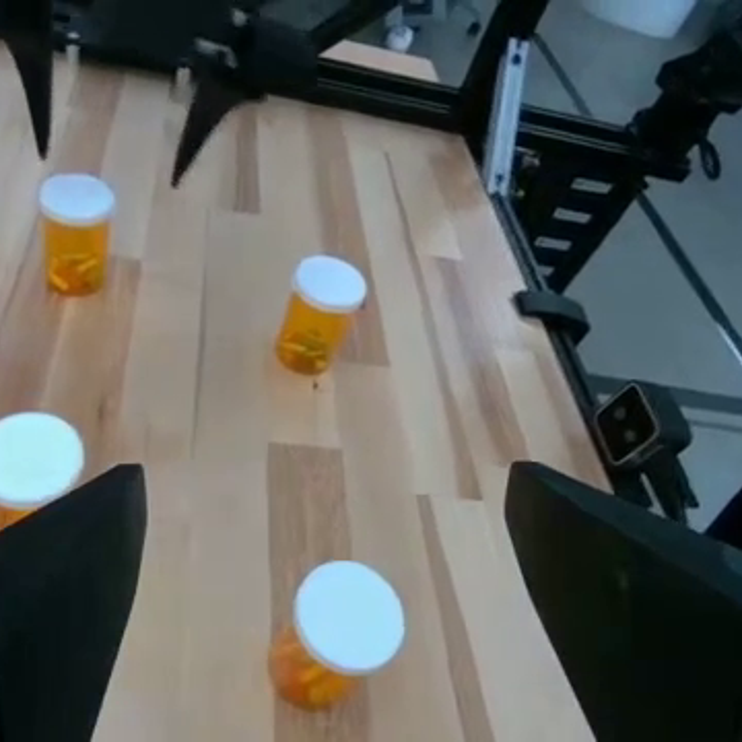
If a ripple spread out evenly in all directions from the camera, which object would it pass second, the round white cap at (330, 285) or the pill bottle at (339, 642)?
The round white cap
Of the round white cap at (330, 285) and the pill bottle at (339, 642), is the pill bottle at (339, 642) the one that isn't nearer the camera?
No
